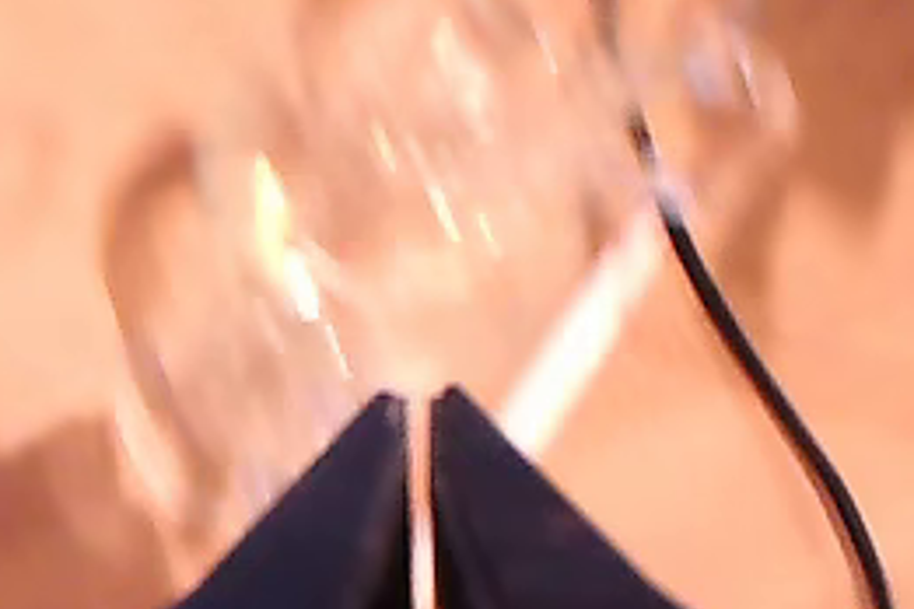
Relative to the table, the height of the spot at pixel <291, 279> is 0 millimeters.
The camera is 326 millimeters above the table.
